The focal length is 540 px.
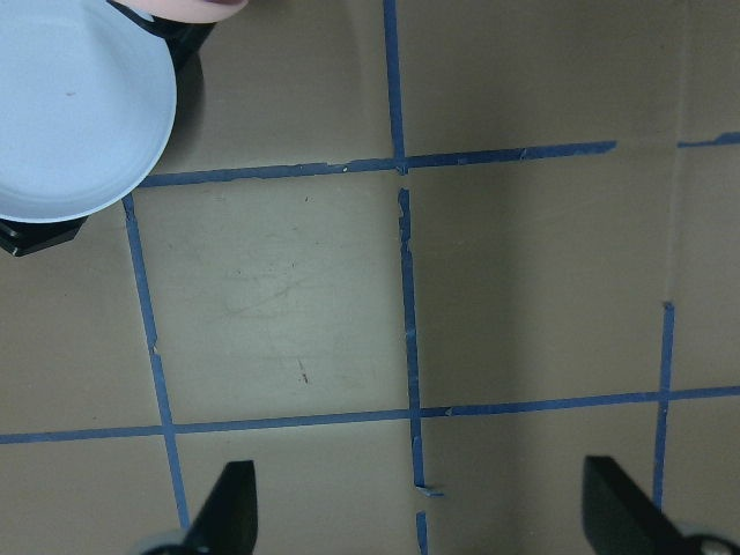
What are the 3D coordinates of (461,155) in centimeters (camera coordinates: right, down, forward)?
(7.6, -10.6, 45.7)

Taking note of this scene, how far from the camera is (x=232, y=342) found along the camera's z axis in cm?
49.7

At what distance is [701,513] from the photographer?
0.545 meters

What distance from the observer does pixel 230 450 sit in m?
0.524

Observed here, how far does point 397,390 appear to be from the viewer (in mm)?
510

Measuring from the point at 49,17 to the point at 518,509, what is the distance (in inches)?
23.74

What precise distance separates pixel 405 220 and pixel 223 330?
0.637 feet

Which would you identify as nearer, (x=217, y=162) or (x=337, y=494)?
(x=217, y=162)

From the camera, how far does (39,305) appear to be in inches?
19.18

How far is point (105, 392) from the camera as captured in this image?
0.508 m

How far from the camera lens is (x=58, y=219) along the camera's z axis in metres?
0.402

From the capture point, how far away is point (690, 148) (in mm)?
456

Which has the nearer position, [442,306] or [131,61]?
[131,61]

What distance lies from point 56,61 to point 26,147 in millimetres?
72

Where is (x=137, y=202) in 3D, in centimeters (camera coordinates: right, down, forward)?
(-20.5, -6.7, 46.6)

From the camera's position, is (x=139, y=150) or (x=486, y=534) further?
(x=486, y=534)

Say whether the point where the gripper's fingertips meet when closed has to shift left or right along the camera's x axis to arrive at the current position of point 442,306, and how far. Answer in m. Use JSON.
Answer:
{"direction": "right", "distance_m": 0.051}

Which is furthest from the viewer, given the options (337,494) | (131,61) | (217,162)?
(337,494)

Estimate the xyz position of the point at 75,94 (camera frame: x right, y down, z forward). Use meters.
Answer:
(-0.236, -0.147, 0.424)

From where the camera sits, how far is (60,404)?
511mm

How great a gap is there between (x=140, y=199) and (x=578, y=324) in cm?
40.8

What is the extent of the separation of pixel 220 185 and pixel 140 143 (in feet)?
0.231

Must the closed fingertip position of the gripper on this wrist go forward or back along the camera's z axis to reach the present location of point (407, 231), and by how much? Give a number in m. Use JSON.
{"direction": "forward", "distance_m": 0.313}

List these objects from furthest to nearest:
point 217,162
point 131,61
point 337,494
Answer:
1. point 337,494
2. point 217,162
3. point 131,61

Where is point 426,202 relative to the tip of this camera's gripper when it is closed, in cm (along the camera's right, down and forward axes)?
(3.4, -12.4, 30.7)

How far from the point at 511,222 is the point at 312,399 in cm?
24.7

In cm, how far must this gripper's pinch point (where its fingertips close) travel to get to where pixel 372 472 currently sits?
39.4
